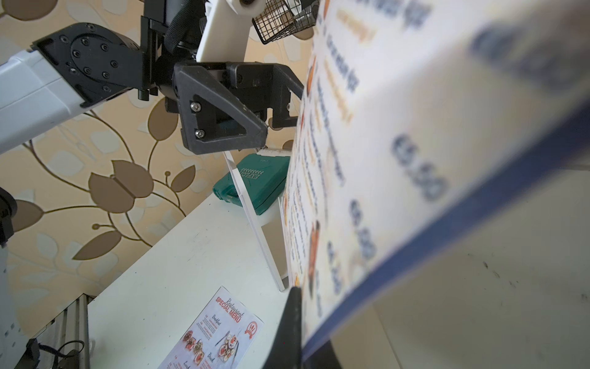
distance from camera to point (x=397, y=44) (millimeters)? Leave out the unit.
44
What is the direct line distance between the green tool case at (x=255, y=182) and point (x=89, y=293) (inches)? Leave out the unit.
23.7
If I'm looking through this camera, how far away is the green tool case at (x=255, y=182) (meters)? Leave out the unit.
0.607
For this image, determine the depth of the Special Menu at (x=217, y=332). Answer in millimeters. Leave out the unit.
369
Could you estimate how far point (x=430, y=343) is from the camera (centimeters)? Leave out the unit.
25.2
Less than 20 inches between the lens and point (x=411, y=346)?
yep
